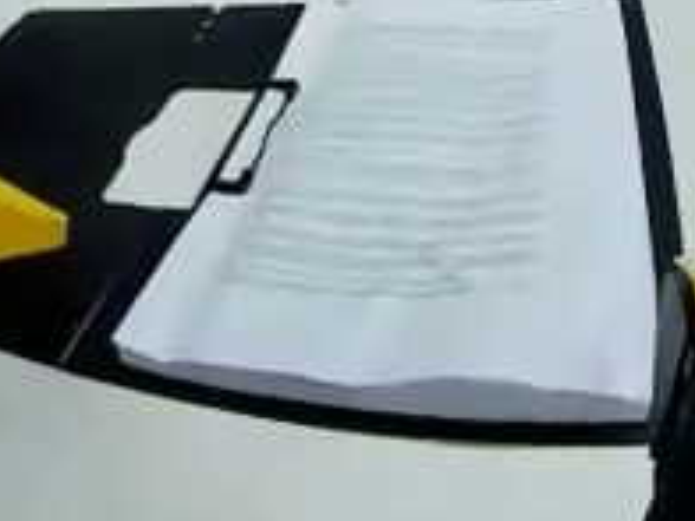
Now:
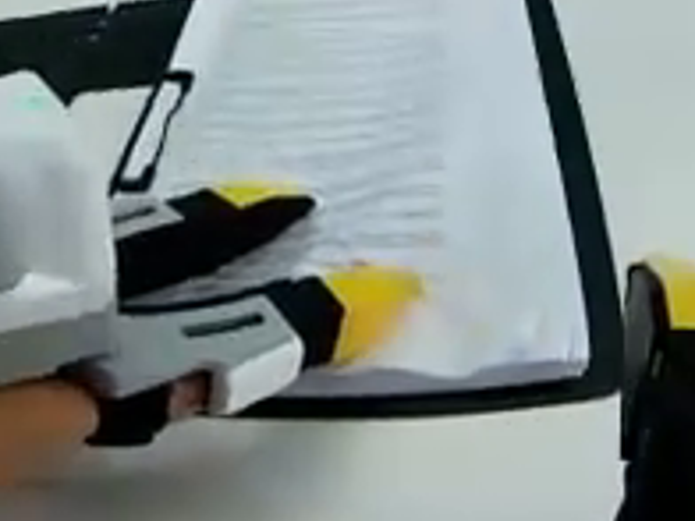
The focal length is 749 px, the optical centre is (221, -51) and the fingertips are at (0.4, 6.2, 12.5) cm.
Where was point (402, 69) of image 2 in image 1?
[505, 100]
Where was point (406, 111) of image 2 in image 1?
[506, 141]
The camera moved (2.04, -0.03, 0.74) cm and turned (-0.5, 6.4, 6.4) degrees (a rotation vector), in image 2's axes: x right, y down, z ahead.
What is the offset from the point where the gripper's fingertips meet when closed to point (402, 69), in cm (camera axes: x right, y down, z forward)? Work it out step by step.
Match in image 1: (505, 100)
Lens distortion: too large to triangulate
Depth by eye ~ 37.8 cm
Right of the camera ~ 9.4 cm
Down from the camera ~ 6.2 cm
Offset = (right, down, depth) - fingertips = (9.4, 6.2, 37.8) - (0.4, 6.2, 12.5) = (9.0, 0.0, 25.3) cm
Is that point where the fingertips would close? no
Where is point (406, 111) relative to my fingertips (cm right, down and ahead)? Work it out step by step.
Match in image 1: (506, 141)
Lens distortion: too large to triangulate
Depth by eye ~ 34.8 cm
Right of the camera ~ 8.9 cm
Down from the camera ~ 7.8 cm
Offset = (right, down, depth) - fingertips = (8.9, 7.8, 34.8) - (0.4, 6.2, 12.5) = (8.5, 1.6, 22.3) cm
Is that point where the fingertips would close? no
